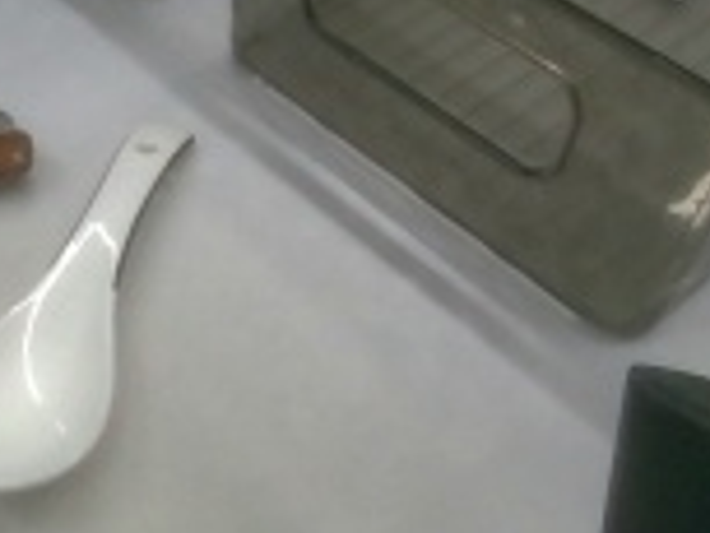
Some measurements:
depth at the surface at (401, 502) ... 0.23 m
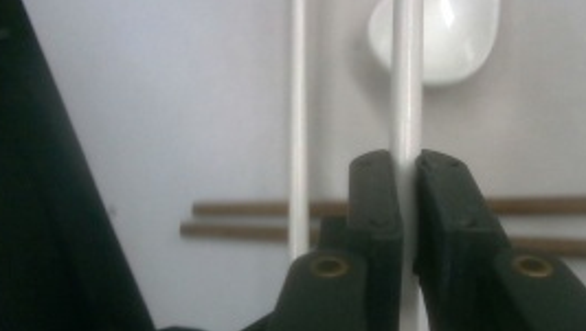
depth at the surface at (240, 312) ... 0.16 m
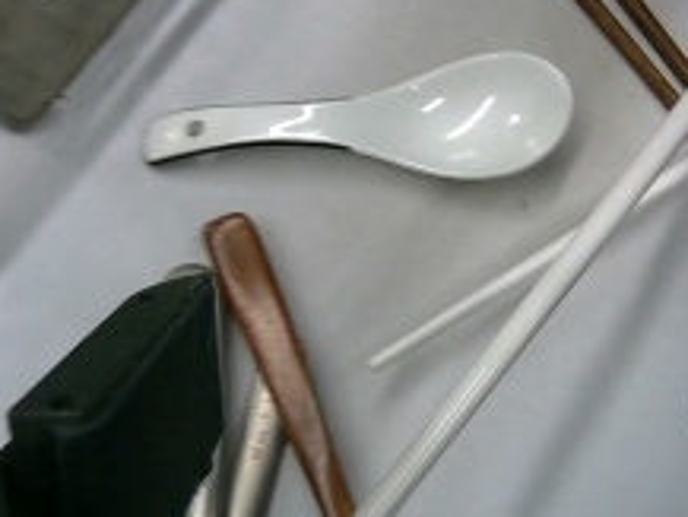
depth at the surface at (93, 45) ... 0.24 m
